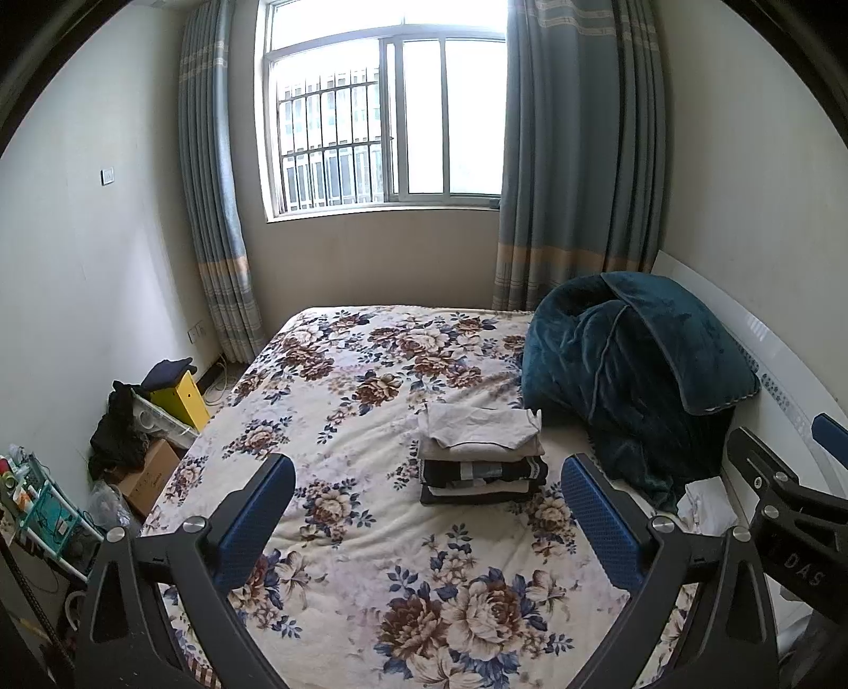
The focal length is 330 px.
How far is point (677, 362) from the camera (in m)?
0.824
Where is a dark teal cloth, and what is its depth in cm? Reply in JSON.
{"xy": [625, 352], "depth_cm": 95.7}
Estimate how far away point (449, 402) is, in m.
1.217
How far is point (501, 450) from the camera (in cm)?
77.6
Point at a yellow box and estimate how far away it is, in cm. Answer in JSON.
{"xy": [180, 400], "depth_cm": 145.3}
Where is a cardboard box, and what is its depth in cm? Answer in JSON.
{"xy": [157, 475], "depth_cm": 113.0}
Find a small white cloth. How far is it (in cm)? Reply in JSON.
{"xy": [455, 431], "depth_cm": 84.3}
